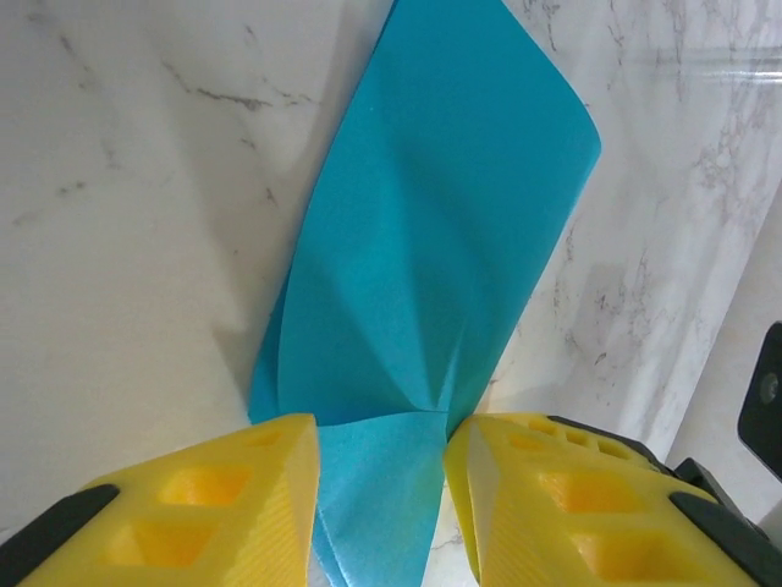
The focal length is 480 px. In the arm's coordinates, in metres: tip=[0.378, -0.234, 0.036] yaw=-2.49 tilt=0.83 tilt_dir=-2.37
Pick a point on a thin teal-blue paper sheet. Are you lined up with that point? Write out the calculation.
Thin teal-blue paper sheet: at (462, 155)
Spot straight below the gripper: (322, 393)
Gap right in the picture ≈ 0.046 m
Gap up in the picture ≈ 0.048 m
Picture right, in the arm's axes = (cos(yaw), sin(yaw)) = (cos(-2.49), sin(-2.49)) = (-0.795, -0.606)
Picture up, in the arm's axes = (-sin(yaw), cos(yaw)) = (0.606, -0.795)
Move = gap right · picture right + gap up · picture up = 0.046 · (-0.795, -0.606) + 0.048 · (0.606, -0.795) = (-0.007, -0.066) m
Goal = tip + move = (0.378, -0.234) + (-0.007, -0.066) = (0.371, -0.300) m
Distance to move = √((-0.007)² + (-0.066)²) = 0.066 m
Lined up (within 0.02 m)? 0.066 ≥ 0.02, so no
